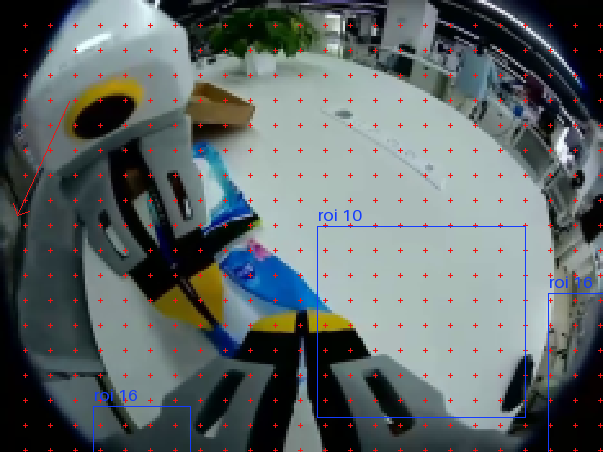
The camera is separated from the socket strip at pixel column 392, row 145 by 32 centimetres.
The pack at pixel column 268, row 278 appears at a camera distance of 15 centimetres.
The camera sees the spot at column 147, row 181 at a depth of 8 centimetres.
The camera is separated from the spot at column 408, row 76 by 310 centimetres.
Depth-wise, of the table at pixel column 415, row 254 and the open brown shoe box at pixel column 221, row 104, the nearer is the table.
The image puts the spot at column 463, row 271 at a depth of 19 centimetres.
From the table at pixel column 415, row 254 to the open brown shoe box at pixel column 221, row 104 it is 34 centimetres.
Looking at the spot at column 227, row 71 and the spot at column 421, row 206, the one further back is the spot at column 227, row 71.
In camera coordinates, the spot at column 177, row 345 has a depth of 15 centimetres.
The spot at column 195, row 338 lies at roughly 15 centimetres from the camera.
